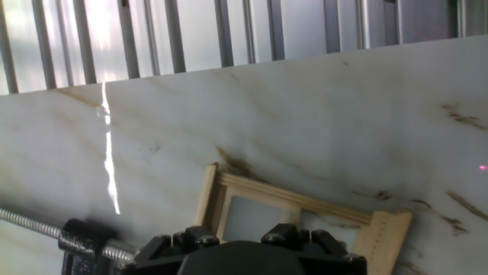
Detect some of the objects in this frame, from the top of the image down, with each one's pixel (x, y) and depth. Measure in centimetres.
wooden frame: [380, 236]; 24.1 cm
black metal clamp: [82, 243]; 28.5 cm

